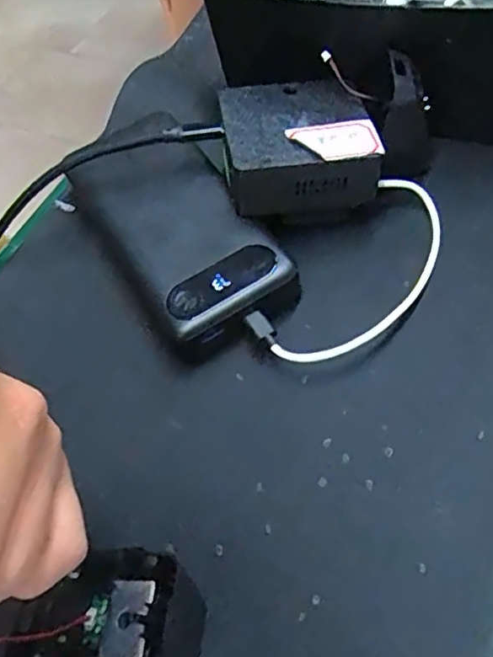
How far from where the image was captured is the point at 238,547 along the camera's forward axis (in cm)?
26.9

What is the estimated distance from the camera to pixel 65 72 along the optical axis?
180.7 centimetres

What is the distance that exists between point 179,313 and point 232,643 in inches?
5.61

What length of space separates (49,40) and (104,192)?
5.618 ft

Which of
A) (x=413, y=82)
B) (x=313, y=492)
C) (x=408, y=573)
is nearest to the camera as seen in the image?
(x=408, y=573)

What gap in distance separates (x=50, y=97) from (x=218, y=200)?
166.5cm

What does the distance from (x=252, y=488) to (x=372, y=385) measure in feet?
0.239

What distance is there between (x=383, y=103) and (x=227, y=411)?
0.182 m

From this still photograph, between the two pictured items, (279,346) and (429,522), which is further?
(279,346)

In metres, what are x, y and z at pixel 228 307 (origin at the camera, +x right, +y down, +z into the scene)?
(-0.008, -0.010, 0.307)

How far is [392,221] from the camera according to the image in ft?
1.126

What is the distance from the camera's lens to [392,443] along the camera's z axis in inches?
11.01

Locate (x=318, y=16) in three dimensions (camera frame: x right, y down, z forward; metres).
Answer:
(0.039, -0.169, 0.329)

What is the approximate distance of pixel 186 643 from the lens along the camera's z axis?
0.254m

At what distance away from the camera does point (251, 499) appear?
0.279m

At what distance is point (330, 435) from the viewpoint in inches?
11.28

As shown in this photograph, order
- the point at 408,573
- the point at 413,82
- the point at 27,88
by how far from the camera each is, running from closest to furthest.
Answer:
1. the point at 408,573
2. the point at 413,82
3. the point at 27,88

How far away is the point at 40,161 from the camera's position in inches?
71.39

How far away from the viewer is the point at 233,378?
0.311m

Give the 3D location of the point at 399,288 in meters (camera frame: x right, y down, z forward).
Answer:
(0.081, -0.021, 0.323)

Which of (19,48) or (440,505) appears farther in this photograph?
(19,48)

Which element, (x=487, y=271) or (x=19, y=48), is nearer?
(x=487, y=271)

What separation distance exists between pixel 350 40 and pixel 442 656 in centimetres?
29.1
